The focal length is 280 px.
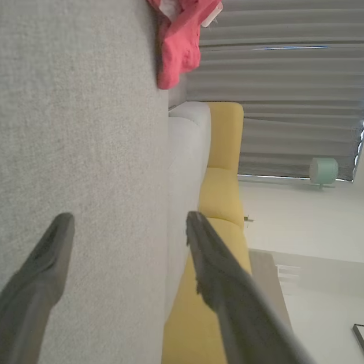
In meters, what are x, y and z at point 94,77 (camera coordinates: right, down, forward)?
(-0.052, -0.064, 0.167)

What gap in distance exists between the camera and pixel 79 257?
167 mm

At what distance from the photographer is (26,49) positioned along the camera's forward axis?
0.372 ft

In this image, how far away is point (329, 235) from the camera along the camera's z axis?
2.398 m

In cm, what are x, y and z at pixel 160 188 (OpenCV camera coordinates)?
(-2.7, 0.9, 36.2)

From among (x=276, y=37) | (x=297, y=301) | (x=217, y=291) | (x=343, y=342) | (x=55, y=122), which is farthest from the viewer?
(x=276, y=37)

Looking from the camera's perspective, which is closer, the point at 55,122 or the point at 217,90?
the point at 55,122

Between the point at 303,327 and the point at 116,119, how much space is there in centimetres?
187.7

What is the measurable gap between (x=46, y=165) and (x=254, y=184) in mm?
3506

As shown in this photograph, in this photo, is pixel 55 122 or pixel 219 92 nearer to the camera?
pixel 55 122

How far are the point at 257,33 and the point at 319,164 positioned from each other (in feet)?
5.318

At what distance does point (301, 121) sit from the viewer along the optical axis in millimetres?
3674

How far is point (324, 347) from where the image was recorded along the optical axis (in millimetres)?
1578

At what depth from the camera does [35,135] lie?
12.3cm

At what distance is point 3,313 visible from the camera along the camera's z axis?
56 mm

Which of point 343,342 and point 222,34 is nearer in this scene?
point 343,342

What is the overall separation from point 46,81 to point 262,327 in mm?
130

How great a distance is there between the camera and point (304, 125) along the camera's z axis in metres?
3.688

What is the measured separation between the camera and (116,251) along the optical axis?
0.220 metres

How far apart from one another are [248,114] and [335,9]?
4.337 feet

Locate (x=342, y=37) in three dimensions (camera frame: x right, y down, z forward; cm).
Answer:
(168.4, -153.2, 337.7)

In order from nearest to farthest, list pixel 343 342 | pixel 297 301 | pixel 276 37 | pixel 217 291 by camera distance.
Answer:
pixel 217 291 < pixel 343 342 < pixel 297 301 < pixel 276 37

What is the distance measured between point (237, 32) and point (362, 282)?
111.34 inches
